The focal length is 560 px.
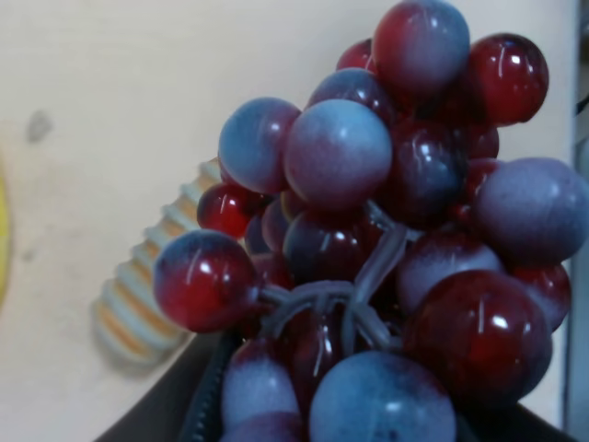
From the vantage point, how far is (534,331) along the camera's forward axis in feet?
0.26

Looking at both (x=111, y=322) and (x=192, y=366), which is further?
(x=111, y=322)

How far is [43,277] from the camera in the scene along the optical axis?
1.301ft

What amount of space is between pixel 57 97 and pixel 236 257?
0.37 m

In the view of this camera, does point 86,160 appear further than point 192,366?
Yes

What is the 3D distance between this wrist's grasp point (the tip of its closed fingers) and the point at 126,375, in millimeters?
292

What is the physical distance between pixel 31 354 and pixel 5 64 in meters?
0.21

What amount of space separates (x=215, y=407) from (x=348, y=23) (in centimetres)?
35.1

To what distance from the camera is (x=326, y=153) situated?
0.10 m

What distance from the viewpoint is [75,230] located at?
0.40 meters

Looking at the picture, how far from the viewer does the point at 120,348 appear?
37.4cm

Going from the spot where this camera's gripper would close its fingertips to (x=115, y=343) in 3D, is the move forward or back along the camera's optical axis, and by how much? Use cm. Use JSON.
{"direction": "forward", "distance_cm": 25.5}

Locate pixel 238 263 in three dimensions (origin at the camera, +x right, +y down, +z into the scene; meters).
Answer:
(-0.010, 0.007, 0.099)

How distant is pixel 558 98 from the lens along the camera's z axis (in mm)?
365

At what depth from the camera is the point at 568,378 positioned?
34.4 centimetres

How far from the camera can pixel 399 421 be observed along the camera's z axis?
0.07 meters

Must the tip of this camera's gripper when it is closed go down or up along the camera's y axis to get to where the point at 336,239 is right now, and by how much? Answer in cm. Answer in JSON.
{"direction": "up", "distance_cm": 2.4}

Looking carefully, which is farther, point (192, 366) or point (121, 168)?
point (121, 168)

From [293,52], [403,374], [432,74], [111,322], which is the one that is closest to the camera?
[403,374]

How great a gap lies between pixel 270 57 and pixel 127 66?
0.345ft

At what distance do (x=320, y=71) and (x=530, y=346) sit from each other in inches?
13.26

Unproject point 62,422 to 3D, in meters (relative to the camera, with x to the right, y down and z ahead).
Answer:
(-0.157, 0.134, 0.378)

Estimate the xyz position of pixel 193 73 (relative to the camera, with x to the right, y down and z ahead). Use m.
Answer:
(-0.074, -0.107, 0.404)

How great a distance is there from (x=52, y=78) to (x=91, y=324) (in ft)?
0.60

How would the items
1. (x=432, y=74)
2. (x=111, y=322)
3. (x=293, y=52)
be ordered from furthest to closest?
(x=293, y=52), (x=111, y=322), (x=432, y=74)

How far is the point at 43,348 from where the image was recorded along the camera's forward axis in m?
0.39

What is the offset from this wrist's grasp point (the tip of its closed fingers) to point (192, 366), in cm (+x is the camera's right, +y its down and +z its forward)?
(-2.1, -0.4, -2.6)
